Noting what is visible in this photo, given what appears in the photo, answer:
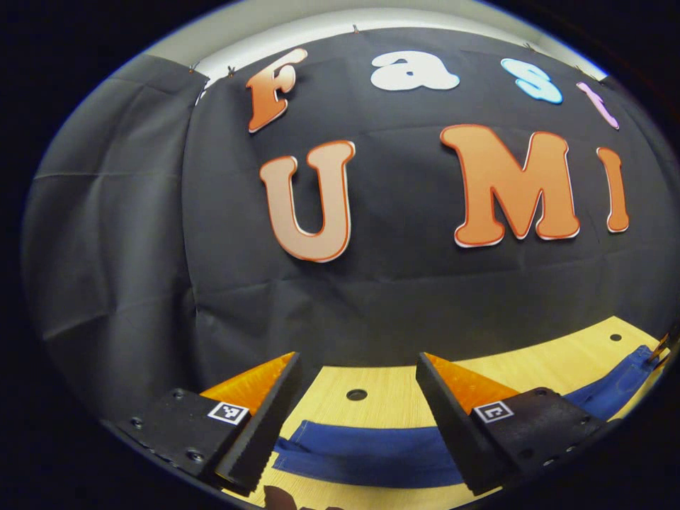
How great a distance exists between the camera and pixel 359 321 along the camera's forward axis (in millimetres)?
570

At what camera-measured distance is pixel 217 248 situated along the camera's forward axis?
1.926 feet

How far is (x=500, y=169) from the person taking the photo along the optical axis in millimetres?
371

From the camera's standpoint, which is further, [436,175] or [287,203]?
[287,203]

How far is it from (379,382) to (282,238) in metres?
0.53

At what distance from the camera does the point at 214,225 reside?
22.97 inches

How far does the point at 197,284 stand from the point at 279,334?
304mm

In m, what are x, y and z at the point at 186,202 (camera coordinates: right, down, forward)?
(-0.480, -0.182, 0.561)

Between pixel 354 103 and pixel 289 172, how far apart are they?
0.900 ft

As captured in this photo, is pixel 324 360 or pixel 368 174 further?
pixel 324 360

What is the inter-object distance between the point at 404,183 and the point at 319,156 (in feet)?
0.69

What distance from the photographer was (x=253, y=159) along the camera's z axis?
23.42 inches

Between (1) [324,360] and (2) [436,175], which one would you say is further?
(1) [324,360]

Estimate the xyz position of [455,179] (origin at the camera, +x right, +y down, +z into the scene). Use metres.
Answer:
(0.252, -0.192, 0.424)

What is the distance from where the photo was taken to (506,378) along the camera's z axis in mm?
385

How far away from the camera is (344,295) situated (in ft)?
1.85

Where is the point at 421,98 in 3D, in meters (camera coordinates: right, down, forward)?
(0.192, -0.448, 0.400)

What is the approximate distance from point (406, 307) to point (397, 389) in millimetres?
267

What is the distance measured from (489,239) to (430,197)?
0.18 meters

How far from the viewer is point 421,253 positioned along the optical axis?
0.49 metres

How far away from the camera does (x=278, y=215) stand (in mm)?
587
